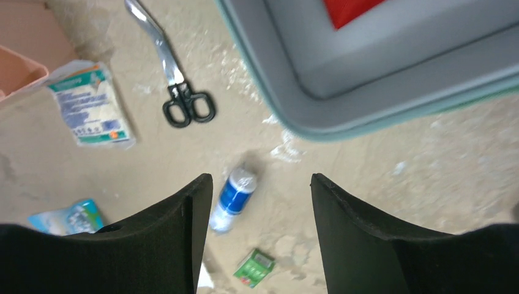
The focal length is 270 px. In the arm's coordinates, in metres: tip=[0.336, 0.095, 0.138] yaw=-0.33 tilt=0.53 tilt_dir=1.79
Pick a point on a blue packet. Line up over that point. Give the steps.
Blue packet: at (74, 220)
Where the gripper would land: (301, 112)
Gap right in the picture ≈ -0.345 m
Gap up in the picture ≈ -0.200 m
Picture right, in the arm's axes = (cos(yaw), sin(yaw)) = (cos(-0.33), sin(-0.33)) = (0.946, -0.324)
Picture up, in the arm's axes = (-sin(yaw), cos(yaw)) = (0.324, 0.946)
Move = gap right × picture right + gap up × picture up = -0.345 × (0.946, -0.324) + (-0.200) × (0.324, 0.946) = (-0.391, -0.077) m
New position = tip + move = (0.336, 0.095) + (-0.391, -0.077) = (-0.055, 0.018) m
Length of the move = √((-0.391)² + (-0.077)²) = 0.399 m
Lined up to begin with (within 0.02 m)? 0.399 ≥ 0.02, so no
